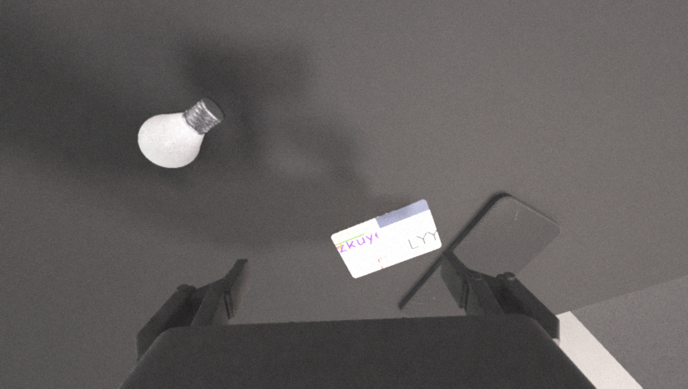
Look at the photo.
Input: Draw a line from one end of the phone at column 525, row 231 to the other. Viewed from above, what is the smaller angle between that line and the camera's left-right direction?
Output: 61 degrees
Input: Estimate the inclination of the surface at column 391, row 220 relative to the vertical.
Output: 90 degrees
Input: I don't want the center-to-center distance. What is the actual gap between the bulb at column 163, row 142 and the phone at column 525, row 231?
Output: 21.0 cm
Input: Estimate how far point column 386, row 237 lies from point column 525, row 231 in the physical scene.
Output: 11.9 cm
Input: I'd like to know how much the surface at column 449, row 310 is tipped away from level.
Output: 0 degrees
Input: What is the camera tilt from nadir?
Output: 27 degrees
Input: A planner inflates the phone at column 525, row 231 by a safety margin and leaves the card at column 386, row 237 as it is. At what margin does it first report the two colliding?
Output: 0.9 cm
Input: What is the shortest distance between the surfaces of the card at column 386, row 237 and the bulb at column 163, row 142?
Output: 12.0 cm
